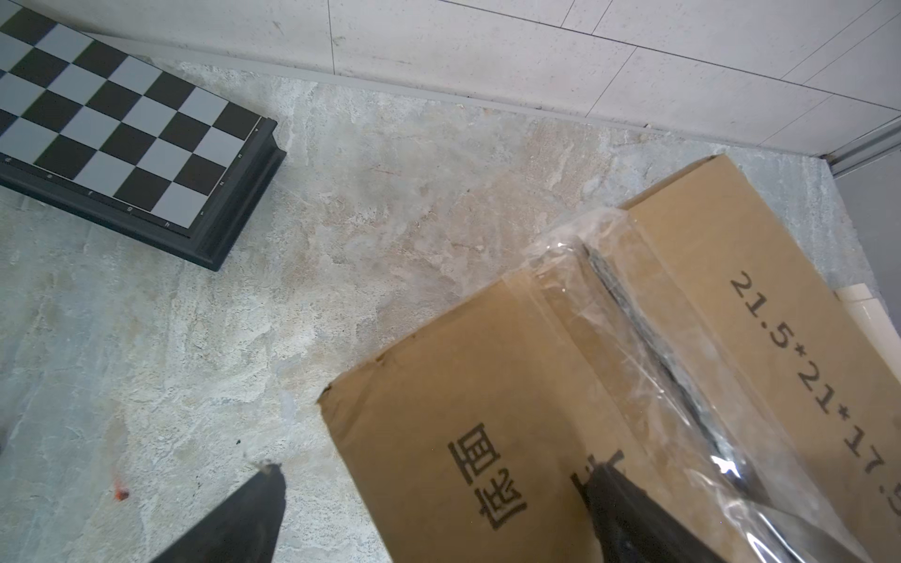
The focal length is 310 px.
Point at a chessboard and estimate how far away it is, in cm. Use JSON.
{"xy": [123, 145], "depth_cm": 23.7}
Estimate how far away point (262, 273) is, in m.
0.27
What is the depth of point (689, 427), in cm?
10.3
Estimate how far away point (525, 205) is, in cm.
34.9
